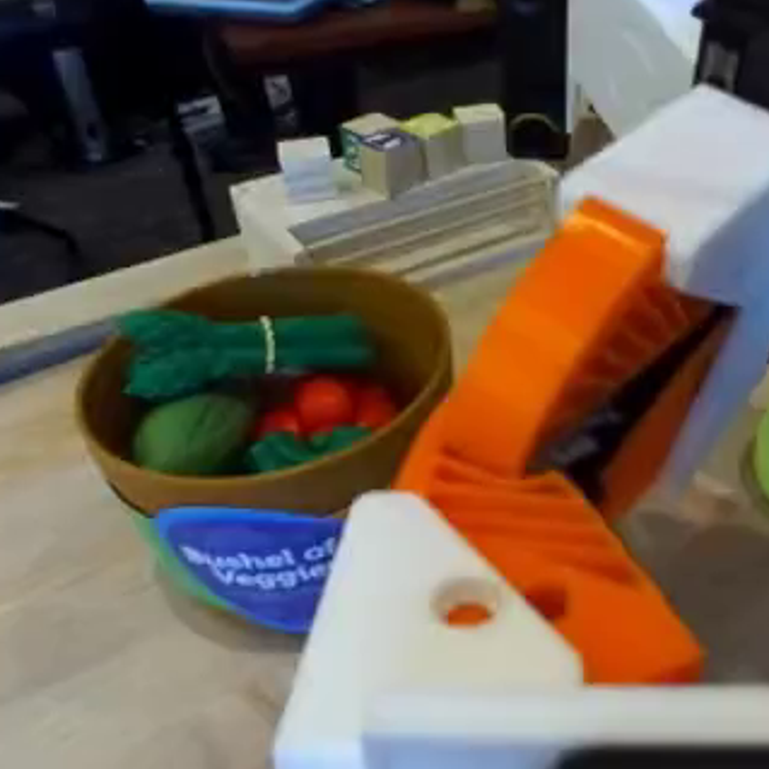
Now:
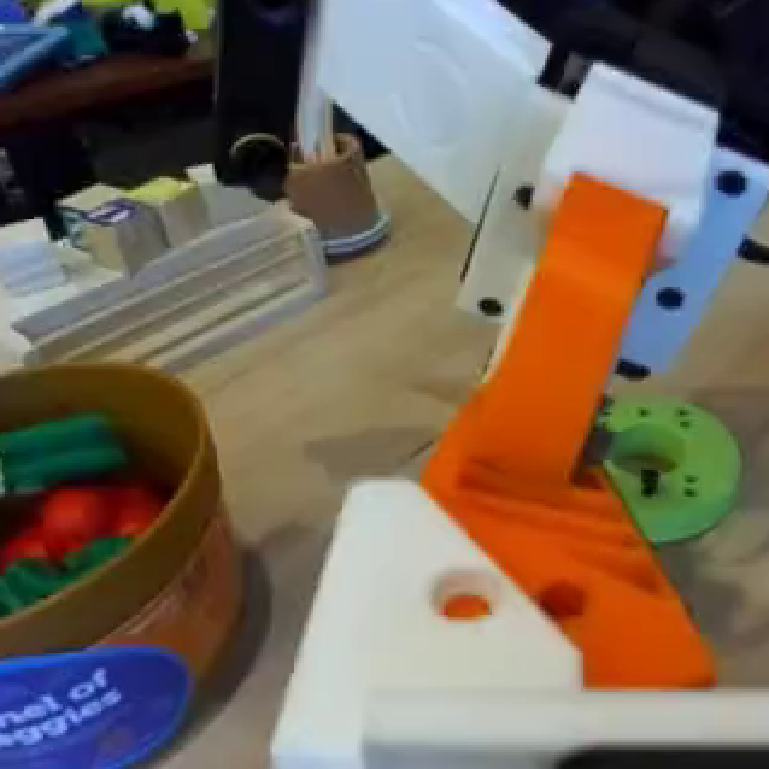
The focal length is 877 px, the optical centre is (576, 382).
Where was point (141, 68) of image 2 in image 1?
[416, 14]
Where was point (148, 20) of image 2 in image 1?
out of view
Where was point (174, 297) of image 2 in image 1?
[425, 225]
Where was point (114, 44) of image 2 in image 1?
out of view
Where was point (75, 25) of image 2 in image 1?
out of view
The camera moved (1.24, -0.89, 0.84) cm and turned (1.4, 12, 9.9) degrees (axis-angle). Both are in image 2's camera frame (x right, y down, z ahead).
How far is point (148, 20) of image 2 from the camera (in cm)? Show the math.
In image 1: out of view, so can't triangulate
Depth ≈ 139.3 cm
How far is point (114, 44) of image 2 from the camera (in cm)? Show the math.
In image 1: out of view, so can't triangulate
Depth ≈ 143.4 cm
